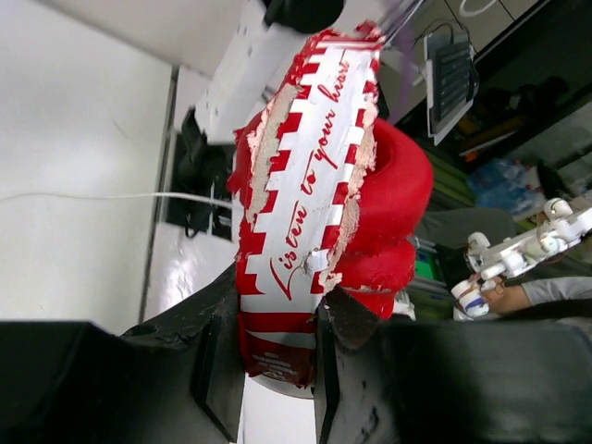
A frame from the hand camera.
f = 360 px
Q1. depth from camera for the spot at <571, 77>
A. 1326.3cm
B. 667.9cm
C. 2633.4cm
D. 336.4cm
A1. D

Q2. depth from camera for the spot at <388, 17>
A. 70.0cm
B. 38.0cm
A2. A

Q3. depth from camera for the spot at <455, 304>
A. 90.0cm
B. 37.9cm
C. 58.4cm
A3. A

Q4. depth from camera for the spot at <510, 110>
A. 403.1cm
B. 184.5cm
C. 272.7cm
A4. A

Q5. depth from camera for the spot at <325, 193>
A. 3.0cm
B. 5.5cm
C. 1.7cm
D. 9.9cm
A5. D

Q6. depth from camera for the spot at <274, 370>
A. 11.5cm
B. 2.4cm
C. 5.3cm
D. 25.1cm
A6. A

